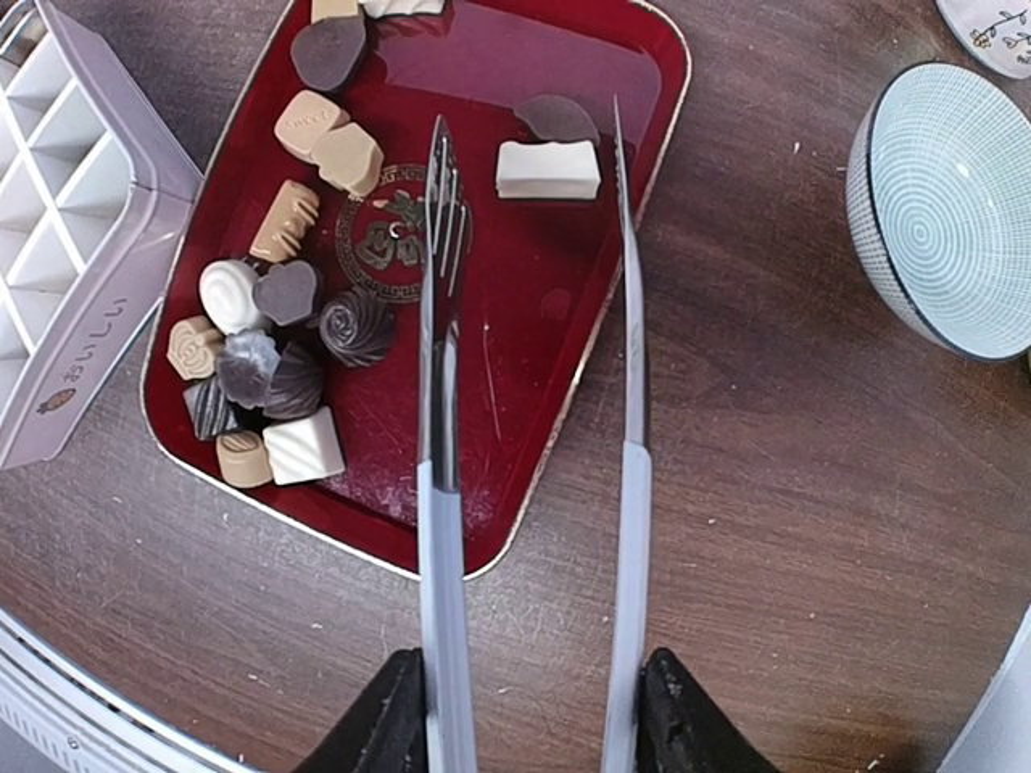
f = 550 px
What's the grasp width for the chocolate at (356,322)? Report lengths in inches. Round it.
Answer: 1 inch or so.
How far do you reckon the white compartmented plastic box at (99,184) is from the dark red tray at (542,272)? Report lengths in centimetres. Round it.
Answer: 19 centimetres or so.
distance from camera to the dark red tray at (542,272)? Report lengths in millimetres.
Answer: Somewhere near 203 millimetres.
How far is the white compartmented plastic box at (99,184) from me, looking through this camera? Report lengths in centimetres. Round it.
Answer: The white compartmented plastic box at (99,184) sits about 17 centimetres away.
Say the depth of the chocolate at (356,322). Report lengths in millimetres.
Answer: It's roughly 187 millimetres from the lens.
